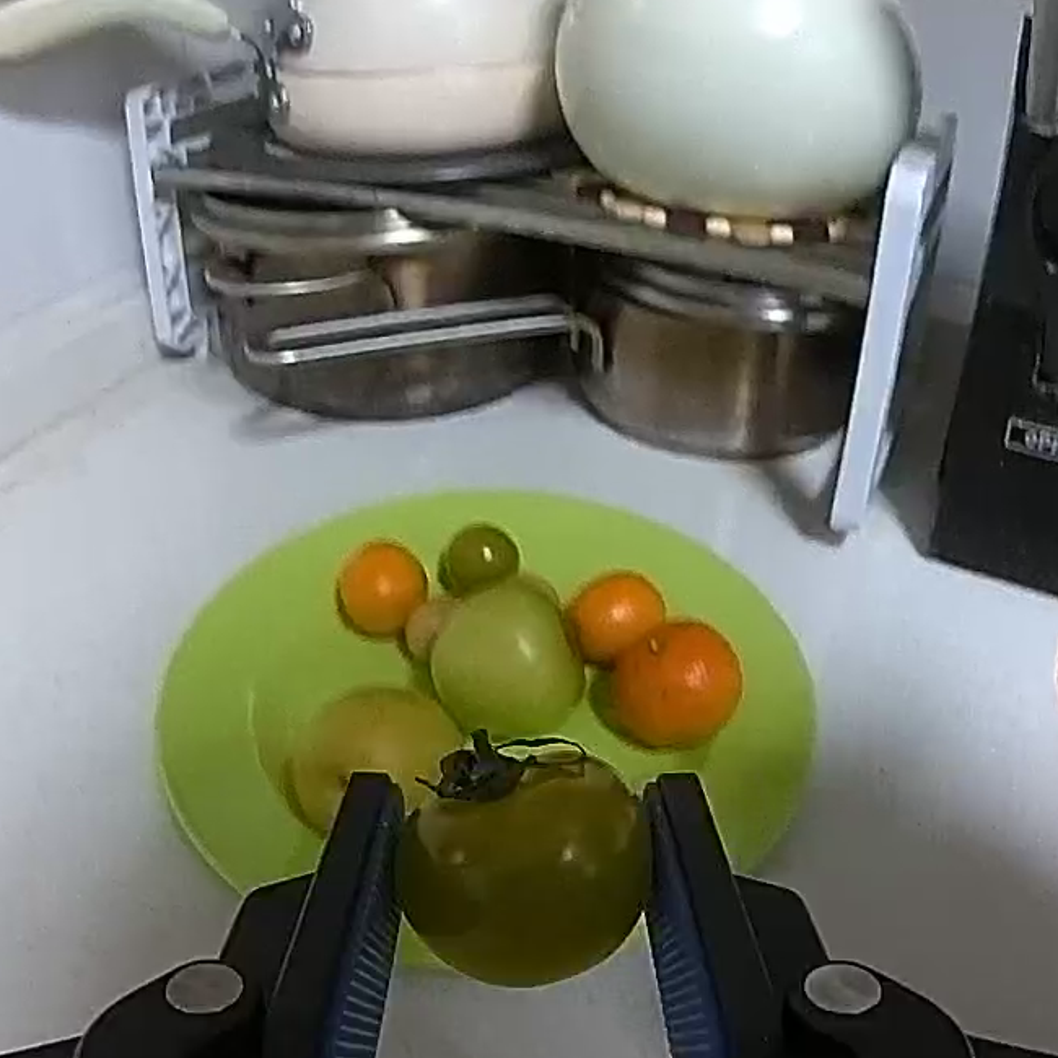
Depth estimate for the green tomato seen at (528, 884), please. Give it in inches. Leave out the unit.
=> 4.1
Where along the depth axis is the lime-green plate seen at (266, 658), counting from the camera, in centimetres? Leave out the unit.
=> 34.7
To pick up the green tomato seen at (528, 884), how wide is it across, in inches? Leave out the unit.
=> 1.1
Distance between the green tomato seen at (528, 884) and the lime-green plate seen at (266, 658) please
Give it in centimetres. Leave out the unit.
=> 26.0
